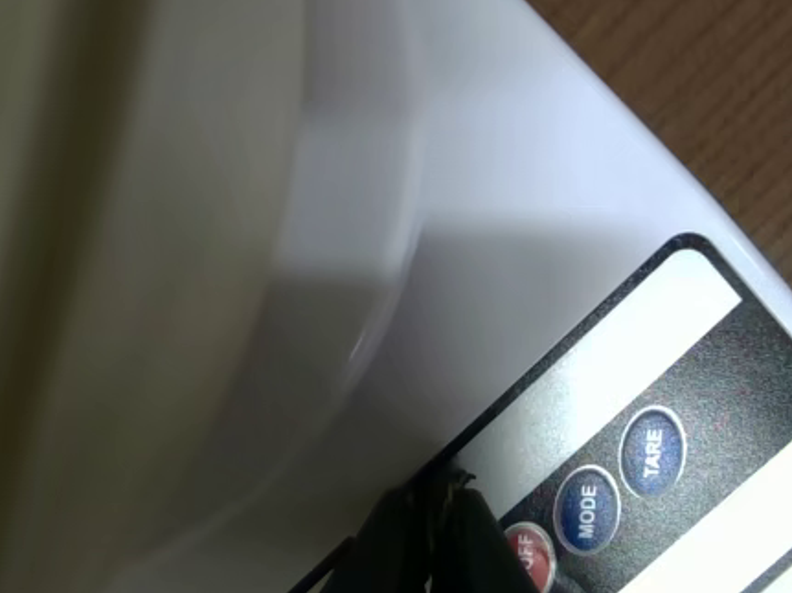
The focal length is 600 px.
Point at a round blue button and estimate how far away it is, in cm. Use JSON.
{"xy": [587, 509], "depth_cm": 9.8}
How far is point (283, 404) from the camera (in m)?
0.09
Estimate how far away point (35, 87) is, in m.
0.10
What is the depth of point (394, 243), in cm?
9.3
